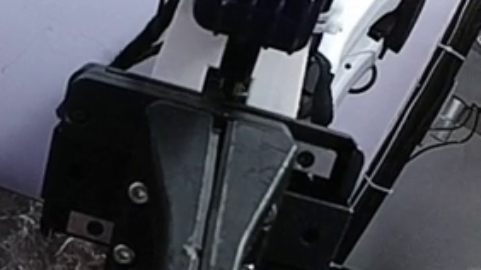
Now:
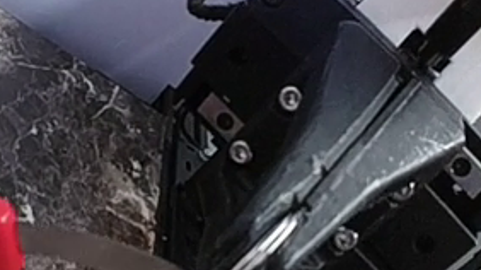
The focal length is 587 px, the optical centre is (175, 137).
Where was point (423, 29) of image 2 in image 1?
moved
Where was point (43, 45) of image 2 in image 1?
out of view
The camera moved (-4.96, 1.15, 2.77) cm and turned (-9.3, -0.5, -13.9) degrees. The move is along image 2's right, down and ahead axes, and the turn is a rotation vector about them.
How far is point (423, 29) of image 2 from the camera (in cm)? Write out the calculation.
Match in image 1: it moved, so can't triangulate
Depth by eye ≈ 16.1 cm
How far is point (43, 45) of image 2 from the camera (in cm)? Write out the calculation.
Match in image 1: out of view, so can't triangulate
Depth by eye ≈ 59.1 cm
